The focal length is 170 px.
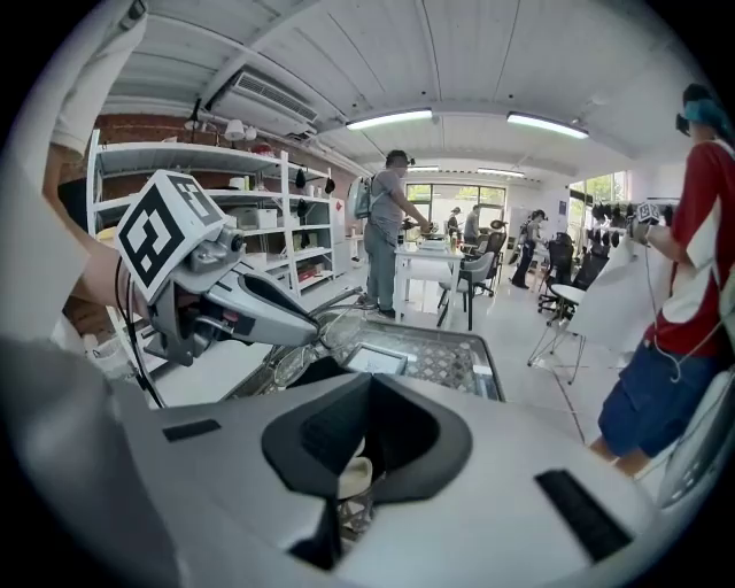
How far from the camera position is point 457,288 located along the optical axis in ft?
5.363

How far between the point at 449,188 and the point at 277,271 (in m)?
5.175

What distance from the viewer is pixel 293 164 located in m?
1.874

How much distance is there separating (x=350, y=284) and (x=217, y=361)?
2.225 m

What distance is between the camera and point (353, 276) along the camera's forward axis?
3.472 m

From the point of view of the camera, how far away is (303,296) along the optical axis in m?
2.545

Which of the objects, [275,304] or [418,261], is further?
[418,261]

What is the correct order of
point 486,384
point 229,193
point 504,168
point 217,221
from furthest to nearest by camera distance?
point 504,168
point 229,193
point 486,384
point 217,221

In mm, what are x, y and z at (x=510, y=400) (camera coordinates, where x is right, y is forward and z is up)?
(991, 924, -792)

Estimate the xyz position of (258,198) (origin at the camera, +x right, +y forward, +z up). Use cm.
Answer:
(-138.2, 172.1, 112.3)

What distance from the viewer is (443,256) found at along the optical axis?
139.2 cm

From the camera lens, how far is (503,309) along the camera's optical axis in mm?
2118

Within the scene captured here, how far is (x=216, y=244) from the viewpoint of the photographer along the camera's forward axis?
0.121 meters

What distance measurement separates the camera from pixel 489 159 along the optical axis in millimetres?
2902

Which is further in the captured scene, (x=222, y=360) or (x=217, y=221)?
(x=222, y=360)

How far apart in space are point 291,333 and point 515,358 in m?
1.880

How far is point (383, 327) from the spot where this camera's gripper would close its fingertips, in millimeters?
525

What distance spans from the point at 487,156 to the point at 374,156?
2735 mm

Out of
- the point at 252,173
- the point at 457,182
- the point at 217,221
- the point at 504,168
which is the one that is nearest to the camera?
the point at 217,221

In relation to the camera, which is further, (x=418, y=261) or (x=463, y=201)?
(x=463, y=201)

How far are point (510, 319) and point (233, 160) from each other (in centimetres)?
377.1

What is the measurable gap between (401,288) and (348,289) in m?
1.348

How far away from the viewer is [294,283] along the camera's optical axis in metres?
2.327

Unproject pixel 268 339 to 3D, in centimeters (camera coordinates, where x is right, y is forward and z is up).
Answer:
(-8.9, 13.0, -4.1)

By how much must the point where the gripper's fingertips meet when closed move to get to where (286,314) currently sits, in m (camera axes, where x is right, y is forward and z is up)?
(-0.070, 0.036, 0.032)

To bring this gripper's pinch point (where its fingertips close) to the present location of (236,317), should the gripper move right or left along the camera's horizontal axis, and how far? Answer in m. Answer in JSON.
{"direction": "left", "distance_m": 0.100}

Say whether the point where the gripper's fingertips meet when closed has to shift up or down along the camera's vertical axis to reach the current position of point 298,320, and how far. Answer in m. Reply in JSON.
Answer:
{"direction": "up", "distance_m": 0.026}
